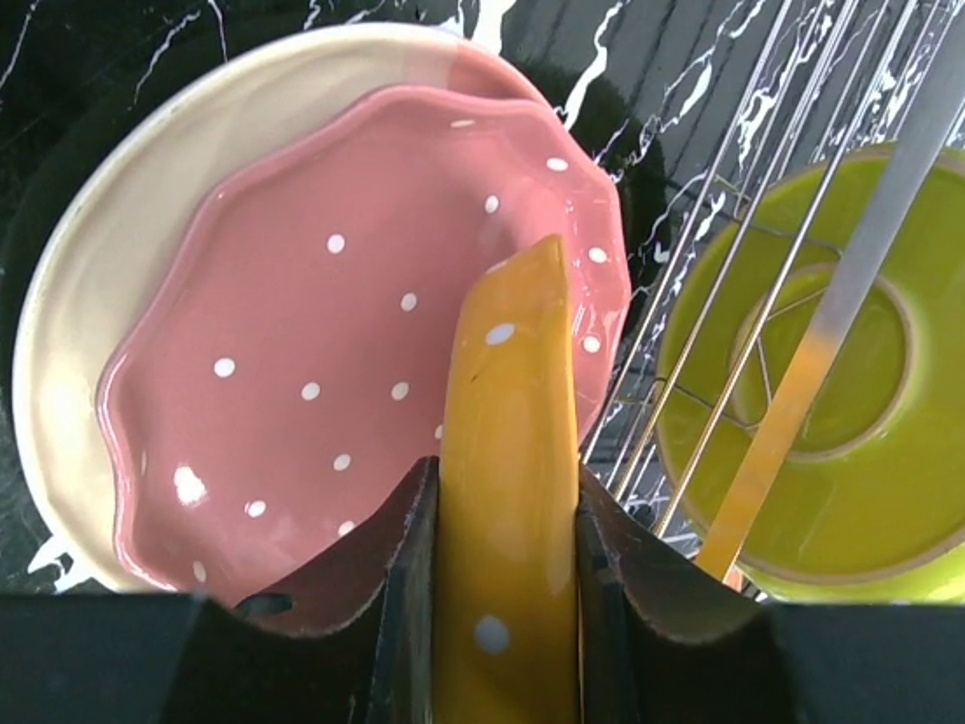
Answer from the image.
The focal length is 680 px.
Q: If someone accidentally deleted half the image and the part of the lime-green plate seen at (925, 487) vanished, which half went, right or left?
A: right
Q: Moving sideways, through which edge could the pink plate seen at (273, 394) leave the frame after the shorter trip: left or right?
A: left
